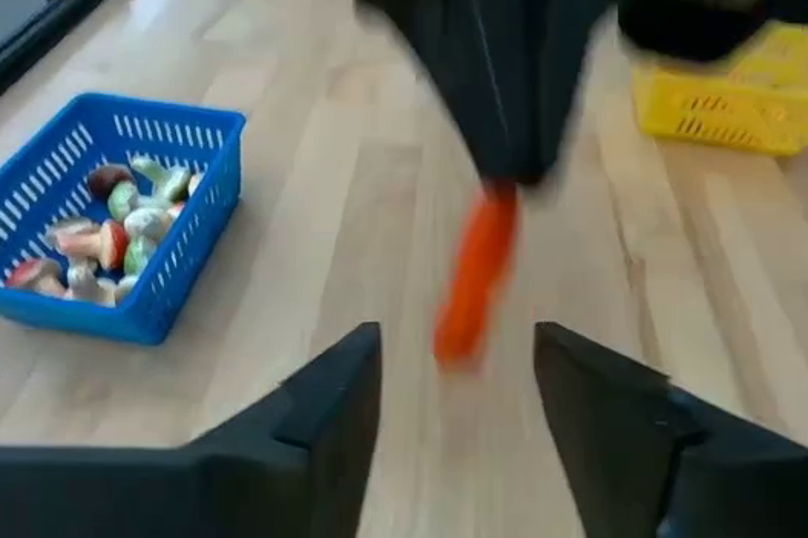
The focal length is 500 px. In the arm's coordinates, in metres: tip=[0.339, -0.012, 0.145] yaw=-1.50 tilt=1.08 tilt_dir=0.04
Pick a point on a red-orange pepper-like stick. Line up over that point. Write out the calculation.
Red-orange pepper-like stick: pixel (489, 233)
Spot straight below the gripper: (418, 533)
Offset right in the image ≈ 0.005 m
Offset up in the image ≈ 0.019 m
Image right, in the arm's axes = (cos(yaw), sin(yaw)) = (cos(-1.50), sin(-1.50)) = (0.071, -0.997)
Image up, in the arm's axes = (-sin(yaw), cos(yaw)) = (0.997, 0.071)
Move = offset right · image right + offset up · image up = 0.005 · (0.071, -0.997) + 0.019 · (0.997, 0.071) = (0.019, -0.004) m
Target = tip + move = (0.339, -0.012) + (0.019, -0.004) = (0.358, -0.016) m
Length of the move = √(0.019² + (-0.004)²) = 0.019 m
Lined up before moving (within 0.02 m)? 0.019 < 0.02, so yes
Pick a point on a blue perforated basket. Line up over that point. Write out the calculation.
Blue perforated basket: pixel (108, 129)
Spot straight below the gripper: (418, 533)
Offset right in the image ≈ -0.206 m
Offset up in the image ≈ 0.225 m
Image right, in the arm's axes = (cos(yaw), sin(yaw)) = (cos(-1.50), sin(-1.50)) = (0.071, -0.997)
Image up, in the arm's axes = (-sin(yaw), cos(yaw)) = (0.997, 0.071)
Move = offset right · image right + offset up · image up = -0.206 · (0.071, -0.997) + 0.225 · (0.997, 0.071) = (0.210, 0.221) m
Target = tip + move = (0.339, -0.012) + (0.210, 0.221) = (0.549, 0.209) m
Length of the move = √(0.210² + 0.221²) = 0.305 m
Lined up before moving (within 0.02 m)? 0.305 ≥ 0.02, so no
